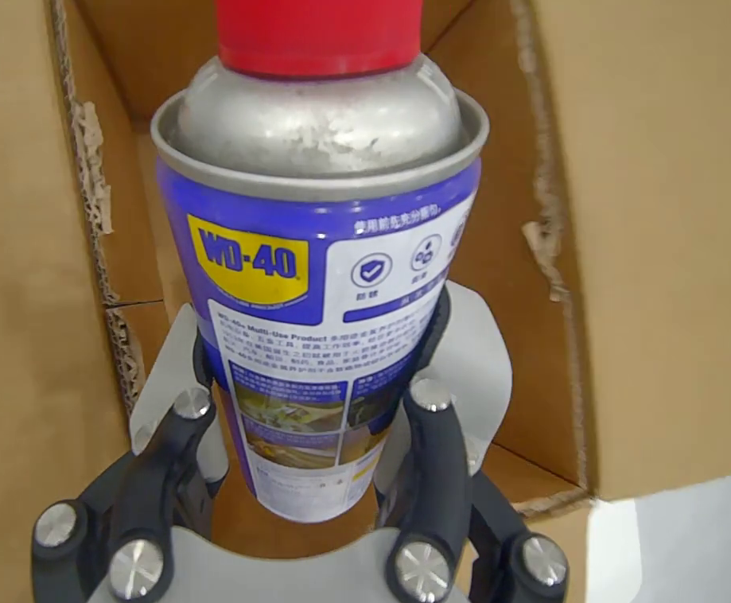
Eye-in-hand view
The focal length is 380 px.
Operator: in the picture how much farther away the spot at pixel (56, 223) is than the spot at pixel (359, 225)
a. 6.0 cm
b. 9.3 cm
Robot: a
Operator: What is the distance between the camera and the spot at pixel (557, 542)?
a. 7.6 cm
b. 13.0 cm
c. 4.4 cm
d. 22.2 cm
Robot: d
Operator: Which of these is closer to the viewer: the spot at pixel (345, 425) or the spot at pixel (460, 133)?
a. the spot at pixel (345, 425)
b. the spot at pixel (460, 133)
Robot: b
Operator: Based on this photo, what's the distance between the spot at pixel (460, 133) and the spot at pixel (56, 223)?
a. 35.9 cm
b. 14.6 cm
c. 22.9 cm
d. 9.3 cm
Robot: b
